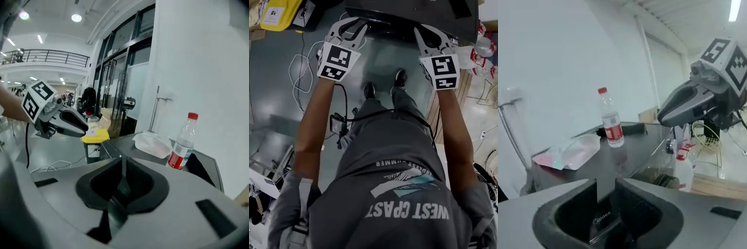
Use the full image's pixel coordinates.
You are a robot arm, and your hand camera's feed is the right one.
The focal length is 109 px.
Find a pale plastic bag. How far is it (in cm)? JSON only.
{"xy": [567, 152], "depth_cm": 32.7}
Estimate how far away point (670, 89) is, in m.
2.681
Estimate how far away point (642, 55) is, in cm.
156.7
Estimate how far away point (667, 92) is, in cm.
253.7
